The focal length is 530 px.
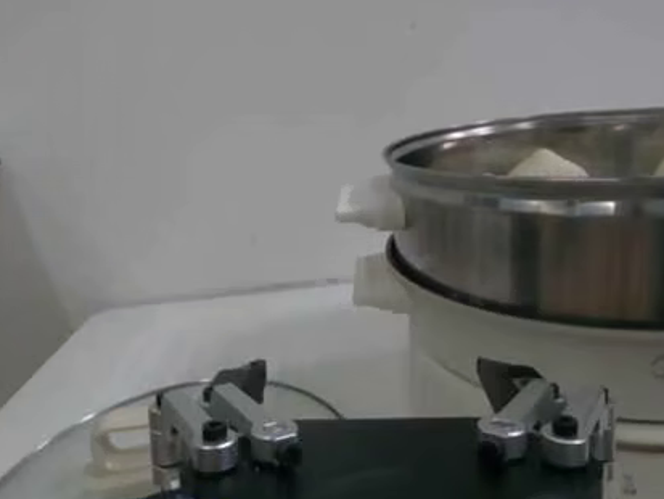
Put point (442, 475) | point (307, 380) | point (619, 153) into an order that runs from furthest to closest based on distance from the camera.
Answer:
point (307, 380), point (619, 153), point (442, 475)

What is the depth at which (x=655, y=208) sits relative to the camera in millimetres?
228

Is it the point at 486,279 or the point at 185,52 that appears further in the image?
the point at 185,52

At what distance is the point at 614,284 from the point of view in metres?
0.246

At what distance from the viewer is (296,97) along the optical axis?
2.183 feet

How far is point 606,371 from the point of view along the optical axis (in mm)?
265

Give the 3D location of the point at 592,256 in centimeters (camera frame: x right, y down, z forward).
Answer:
(12.3, 0.3, 24.5)

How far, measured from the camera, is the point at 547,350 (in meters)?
0.275

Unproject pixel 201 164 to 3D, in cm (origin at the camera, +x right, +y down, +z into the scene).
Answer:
(-16.9, -11.0, 69.3)

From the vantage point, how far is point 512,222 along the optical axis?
262mm

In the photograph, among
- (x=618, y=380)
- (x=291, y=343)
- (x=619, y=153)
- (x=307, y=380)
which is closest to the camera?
(x=618, y=380)

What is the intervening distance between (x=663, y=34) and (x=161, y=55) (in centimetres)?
62.1

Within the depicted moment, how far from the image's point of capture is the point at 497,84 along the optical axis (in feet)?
2.157

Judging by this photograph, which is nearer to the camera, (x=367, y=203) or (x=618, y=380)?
(x=618, y=380)

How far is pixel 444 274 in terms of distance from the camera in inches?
12.35

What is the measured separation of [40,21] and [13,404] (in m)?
0.443

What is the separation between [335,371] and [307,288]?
0.717ft

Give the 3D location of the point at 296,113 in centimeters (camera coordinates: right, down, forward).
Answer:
(-4.4, -17.2, 67.1)

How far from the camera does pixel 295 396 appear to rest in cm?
48.2

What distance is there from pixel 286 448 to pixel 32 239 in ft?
2.282

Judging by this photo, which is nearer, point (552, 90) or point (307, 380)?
point (307, 380)

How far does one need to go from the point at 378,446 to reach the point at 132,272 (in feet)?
2.125

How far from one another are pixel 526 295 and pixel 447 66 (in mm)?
458
